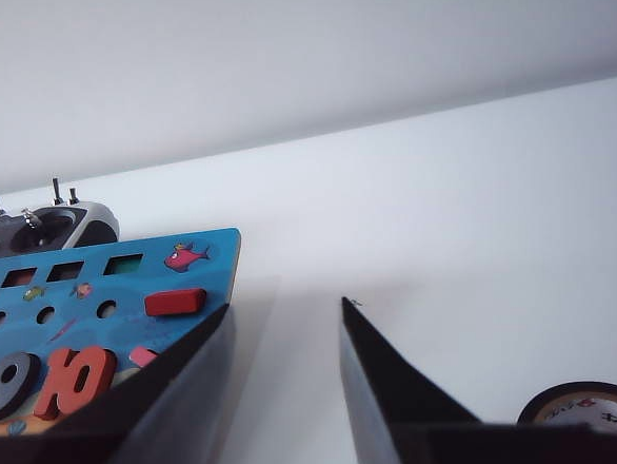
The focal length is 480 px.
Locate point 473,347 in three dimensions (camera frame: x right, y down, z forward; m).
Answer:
(0.093, 0.065, 0.270)

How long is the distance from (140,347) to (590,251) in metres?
0.283

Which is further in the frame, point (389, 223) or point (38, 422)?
point (389, 223)

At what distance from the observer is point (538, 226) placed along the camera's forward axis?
342 millimetres

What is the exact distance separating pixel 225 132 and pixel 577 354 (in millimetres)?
479

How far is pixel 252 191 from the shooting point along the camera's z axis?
492 mm

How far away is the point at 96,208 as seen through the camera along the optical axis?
0.421m

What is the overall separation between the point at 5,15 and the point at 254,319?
499 millimetres

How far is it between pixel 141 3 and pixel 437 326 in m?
0.474

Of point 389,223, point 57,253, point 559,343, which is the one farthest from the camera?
point 389,223

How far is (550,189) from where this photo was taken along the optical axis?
1.231 ft

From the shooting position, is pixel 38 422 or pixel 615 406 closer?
pixel 615 406

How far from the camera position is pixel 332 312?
0.318 meters

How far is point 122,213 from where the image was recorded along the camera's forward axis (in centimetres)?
52.7

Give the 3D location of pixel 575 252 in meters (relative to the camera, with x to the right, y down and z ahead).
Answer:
(0.174, 0.013, 0.312)

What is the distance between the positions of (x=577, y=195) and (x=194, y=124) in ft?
1.458

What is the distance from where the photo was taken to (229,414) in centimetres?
27.0

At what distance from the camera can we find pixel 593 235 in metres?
0.321

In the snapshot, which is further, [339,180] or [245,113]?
[245,113]

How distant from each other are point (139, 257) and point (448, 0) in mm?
400

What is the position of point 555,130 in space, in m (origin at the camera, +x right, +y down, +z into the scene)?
(0.232, -0.096, 0.450)

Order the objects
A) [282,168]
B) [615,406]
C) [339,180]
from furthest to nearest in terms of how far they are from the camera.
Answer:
[282,168]
[339,180]
[615,406]

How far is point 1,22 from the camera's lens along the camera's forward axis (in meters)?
0.566
